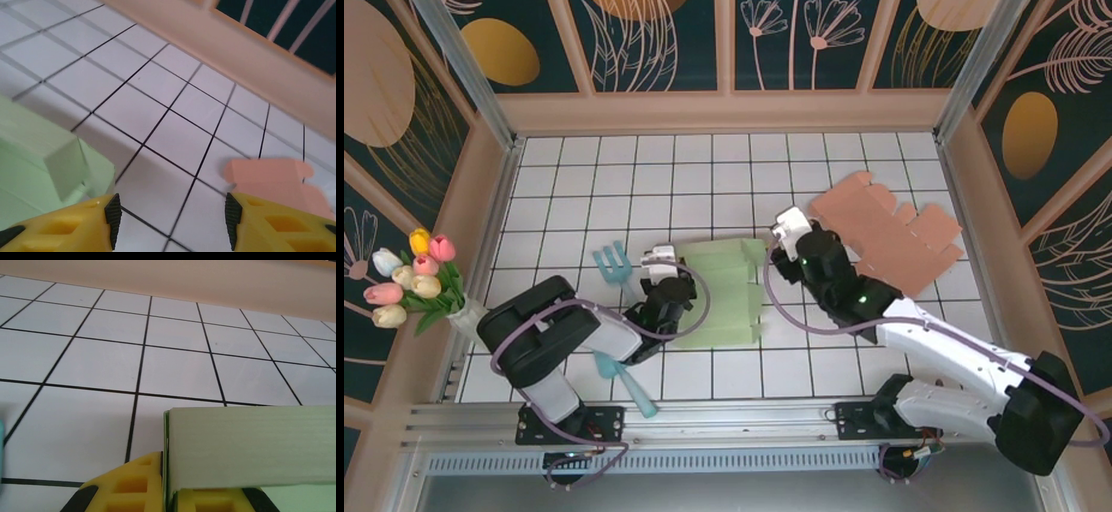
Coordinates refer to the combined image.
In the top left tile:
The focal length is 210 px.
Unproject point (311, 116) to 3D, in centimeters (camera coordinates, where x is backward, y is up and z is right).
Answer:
(-52.8, 3.1, 37.0)

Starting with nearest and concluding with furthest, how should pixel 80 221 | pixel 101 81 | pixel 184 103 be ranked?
pixel 80 221
pixel 101 81
pixel 184 103

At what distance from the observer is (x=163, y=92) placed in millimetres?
422

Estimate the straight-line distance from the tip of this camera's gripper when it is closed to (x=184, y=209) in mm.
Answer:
222

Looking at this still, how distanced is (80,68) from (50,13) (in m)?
0.179

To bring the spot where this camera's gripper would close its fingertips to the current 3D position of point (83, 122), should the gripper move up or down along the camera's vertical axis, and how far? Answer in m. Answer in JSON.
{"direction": "up", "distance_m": 0.043}

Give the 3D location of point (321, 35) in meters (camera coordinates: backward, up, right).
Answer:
(-0.418, 0.189, 0.314)

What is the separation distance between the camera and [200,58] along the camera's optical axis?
54.9 centimetres

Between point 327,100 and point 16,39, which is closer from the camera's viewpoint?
point 16,39

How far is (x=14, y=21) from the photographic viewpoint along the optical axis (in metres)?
0.402

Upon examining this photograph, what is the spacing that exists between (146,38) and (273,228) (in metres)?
0.523

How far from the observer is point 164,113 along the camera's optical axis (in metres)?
0.389

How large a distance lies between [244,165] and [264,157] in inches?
3.27

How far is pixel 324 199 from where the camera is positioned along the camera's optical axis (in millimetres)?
370

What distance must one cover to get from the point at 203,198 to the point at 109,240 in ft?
0.847

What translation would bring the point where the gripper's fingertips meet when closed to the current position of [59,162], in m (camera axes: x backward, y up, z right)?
(-0.083, 0.005, -0.094)

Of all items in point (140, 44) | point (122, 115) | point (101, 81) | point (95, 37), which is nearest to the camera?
point (122, 115)

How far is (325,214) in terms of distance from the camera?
0.357m

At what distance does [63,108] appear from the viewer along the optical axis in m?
0.328

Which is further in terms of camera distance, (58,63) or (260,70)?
(260,70)

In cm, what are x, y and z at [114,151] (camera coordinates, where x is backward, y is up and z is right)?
(-31.4, -3.5, -8.1)

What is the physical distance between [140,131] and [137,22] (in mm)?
347

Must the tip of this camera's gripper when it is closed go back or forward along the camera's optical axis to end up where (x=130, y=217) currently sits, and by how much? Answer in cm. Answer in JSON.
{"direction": "forward", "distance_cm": 17.6}

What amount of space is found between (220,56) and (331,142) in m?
0.350

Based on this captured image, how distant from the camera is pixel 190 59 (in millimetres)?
521

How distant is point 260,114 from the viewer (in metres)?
0.482

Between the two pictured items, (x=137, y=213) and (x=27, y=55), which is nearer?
(x=137, y=213)
